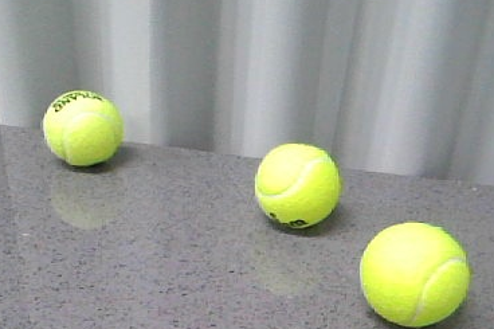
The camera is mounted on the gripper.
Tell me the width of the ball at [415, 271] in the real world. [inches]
2.6 inches
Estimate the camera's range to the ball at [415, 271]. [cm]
39.5 centimetres
